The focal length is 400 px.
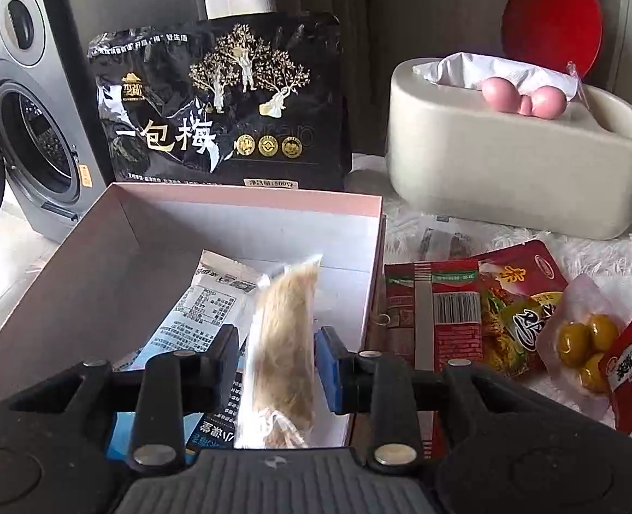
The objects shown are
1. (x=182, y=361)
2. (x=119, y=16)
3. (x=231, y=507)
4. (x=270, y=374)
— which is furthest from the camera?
(x=119, y=16)

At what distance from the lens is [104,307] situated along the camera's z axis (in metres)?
0.274

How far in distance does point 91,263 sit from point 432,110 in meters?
0.264

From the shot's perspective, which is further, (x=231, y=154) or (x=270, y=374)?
(x=231, y=154)

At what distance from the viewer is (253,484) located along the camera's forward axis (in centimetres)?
5.2

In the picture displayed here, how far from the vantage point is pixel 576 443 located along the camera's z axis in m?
0.055

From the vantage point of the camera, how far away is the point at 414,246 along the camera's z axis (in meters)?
0.303

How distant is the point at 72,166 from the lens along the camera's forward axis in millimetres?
794

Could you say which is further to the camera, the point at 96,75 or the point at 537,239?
the point at 96,75

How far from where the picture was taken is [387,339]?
236 mm

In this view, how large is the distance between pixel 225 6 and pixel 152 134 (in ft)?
0.514

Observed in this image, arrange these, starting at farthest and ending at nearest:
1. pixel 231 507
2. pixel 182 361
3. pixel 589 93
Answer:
pixel 589 93 > pixel 182 361 > pixel 231 507

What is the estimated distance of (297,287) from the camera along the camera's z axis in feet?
0.472

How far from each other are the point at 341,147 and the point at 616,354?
9.88 inches

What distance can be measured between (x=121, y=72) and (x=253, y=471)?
363 mm

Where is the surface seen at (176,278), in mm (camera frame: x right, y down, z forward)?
(-104, 17, 292)

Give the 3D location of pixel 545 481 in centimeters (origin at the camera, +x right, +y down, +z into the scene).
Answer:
(3.6, 3.4, 4.8)

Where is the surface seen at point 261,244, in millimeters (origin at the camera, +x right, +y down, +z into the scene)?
(-38, -9, 283)

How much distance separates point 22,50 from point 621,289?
0.979 meters

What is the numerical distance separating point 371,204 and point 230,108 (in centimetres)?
15.5

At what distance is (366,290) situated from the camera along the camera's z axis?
0.273 metres

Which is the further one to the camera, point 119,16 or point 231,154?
point 119,16

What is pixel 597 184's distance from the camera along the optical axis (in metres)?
0.256
